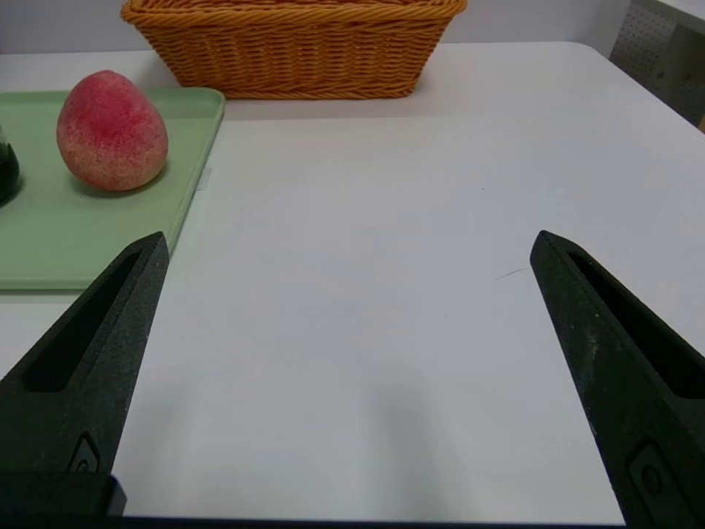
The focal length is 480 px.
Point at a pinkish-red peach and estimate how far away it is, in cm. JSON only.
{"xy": [112, 138], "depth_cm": 30.2}
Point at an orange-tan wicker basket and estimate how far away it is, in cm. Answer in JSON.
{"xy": [255, 48], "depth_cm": 41.2}
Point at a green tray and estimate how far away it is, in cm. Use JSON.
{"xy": [40, 245], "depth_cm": 30.1}
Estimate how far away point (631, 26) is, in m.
0.828
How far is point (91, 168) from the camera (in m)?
0.310
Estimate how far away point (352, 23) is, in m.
0.382
